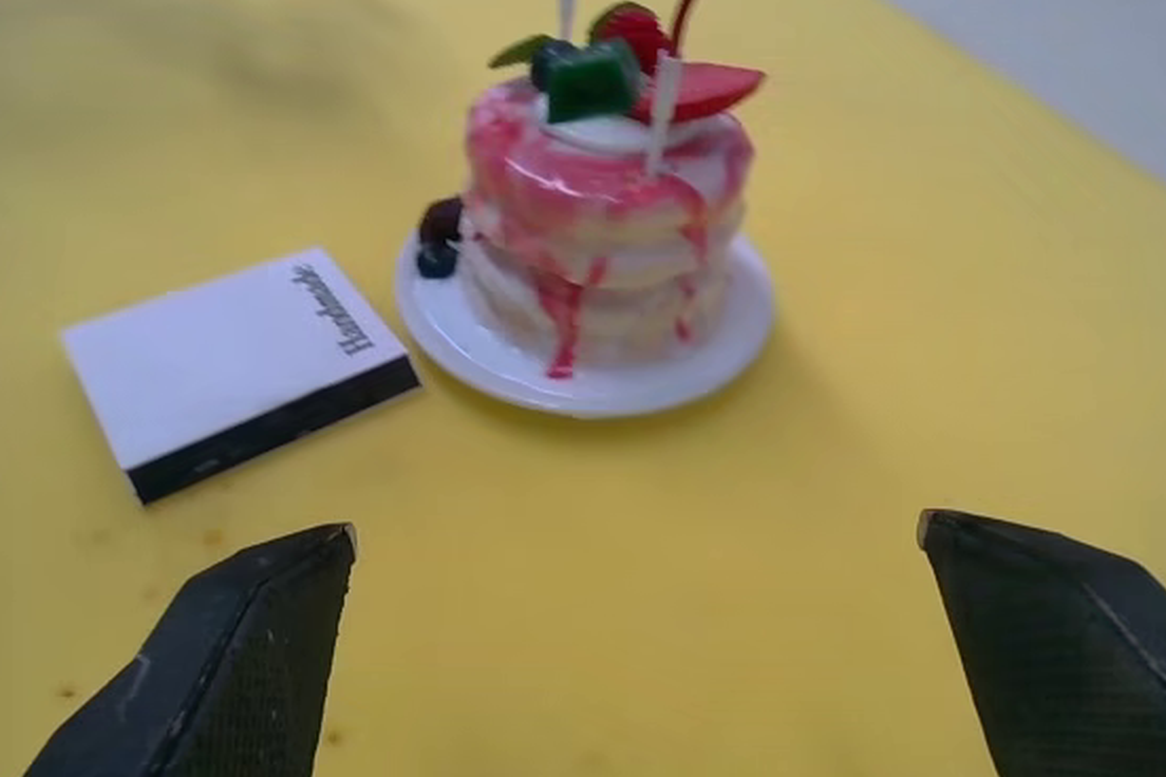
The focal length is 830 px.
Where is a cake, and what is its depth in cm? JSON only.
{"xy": [594, 226], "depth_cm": 21.0}
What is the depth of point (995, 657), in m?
0.087
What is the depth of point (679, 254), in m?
0.219
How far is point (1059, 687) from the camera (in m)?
0.076
